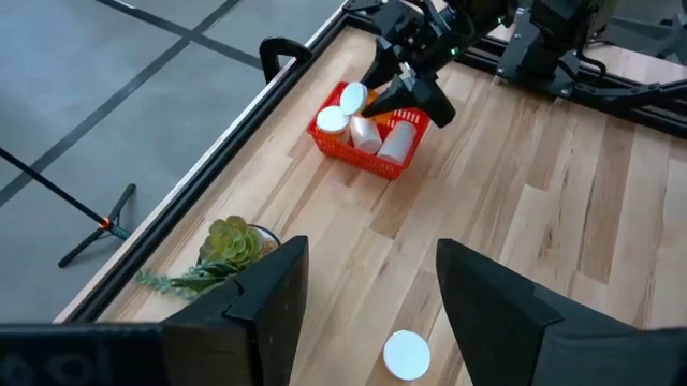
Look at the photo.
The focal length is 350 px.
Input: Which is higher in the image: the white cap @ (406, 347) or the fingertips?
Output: The fingertips.
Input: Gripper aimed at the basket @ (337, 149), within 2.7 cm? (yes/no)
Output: No.
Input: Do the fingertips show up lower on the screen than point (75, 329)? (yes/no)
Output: No.
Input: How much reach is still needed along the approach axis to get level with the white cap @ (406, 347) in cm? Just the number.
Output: 17.4
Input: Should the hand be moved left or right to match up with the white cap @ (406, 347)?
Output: right
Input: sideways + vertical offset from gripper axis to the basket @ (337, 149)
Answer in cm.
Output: left 2.3; down 5.3
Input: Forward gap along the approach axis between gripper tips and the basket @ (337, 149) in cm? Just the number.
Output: 39.7
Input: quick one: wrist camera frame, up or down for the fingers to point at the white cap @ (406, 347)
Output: down
